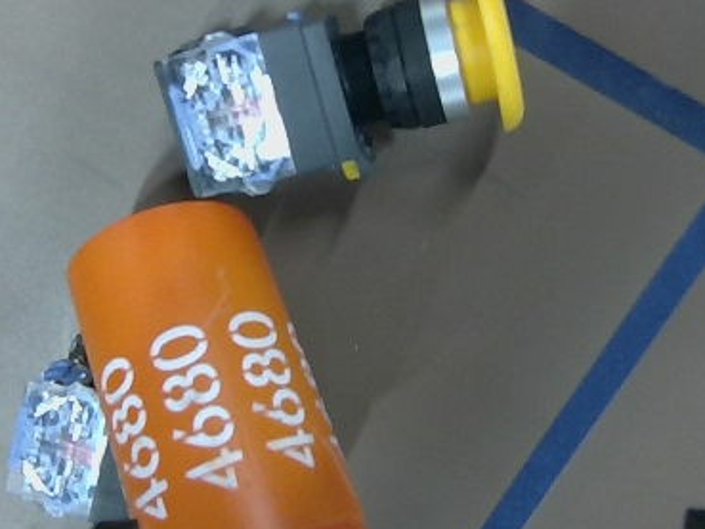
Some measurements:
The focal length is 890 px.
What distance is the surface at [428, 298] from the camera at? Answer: Roughly 23.8 cm from the viewpoint.
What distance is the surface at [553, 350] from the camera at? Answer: Roughly 24.1 cm from the viewpoint.
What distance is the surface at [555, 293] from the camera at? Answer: Roughly 23.7 cm from the viewpoint.
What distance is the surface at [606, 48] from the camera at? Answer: Roughly 21.9 cm from the viewpoint.
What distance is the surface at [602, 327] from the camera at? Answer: Roughly 23.9 cm from the viewpoint.
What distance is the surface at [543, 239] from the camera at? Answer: Roughly 23.3 cm from the viewpoint.
